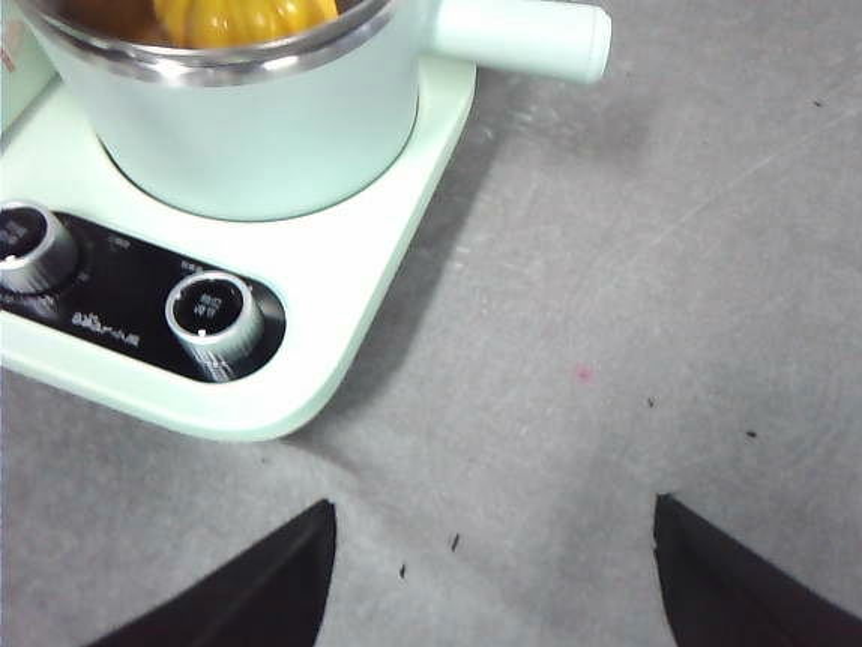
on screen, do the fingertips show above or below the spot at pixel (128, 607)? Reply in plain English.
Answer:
The fingertips appear above the spot at pixel (128, 607) in the image.
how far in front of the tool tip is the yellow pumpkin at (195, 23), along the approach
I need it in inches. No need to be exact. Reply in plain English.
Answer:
The yellow pumpkin at (195, 23) is 9 inches ahead.
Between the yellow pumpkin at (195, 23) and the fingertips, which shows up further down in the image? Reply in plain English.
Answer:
The fingertips are further down in the image.
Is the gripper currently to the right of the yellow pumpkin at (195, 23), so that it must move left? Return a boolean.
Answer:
true
